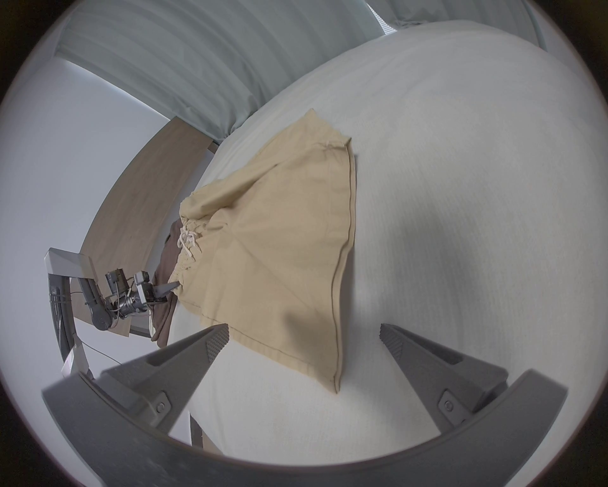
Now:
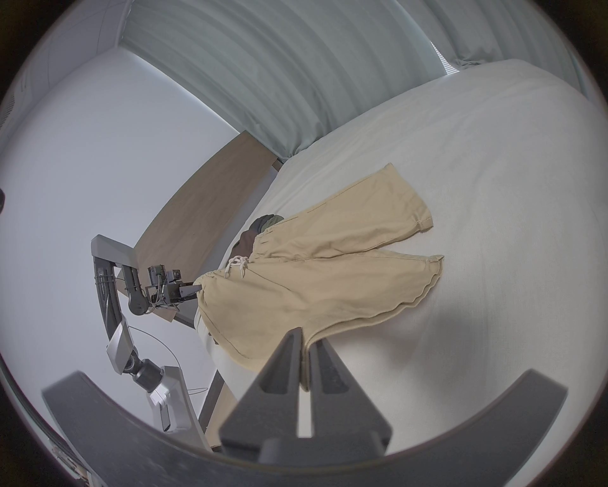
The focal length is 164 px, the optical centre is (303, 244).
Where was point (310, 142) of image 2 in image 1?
[245, 118]
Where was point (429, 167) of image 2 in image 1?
[348, 100]
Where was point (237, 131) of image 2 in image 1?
[168, 118]
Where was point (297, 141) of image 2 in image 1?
[231, 119]
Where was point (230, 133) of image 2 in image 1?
[160, 122]
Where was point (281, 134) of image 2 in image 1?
[214, 114]
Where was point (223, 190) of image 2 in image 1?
[156, 183]
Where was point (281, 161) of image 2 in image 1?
[217, 142]
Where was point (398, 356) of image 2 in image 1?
[313, 340]
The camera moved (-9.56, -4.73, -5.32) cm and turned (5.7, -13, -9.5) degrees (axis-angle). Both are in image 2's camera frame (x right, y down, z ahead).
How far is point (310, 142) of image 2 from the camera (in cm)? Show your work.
In image 1: (245, 118)
Lens distortion: too large to triangulate
Estimated depth ~ 118.0 cm
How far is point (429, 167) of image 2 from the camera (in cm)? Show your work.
In image 1: (348, 100)
Lens distortion: too large to triangulate
Estimated depth ~ 27.1 cm
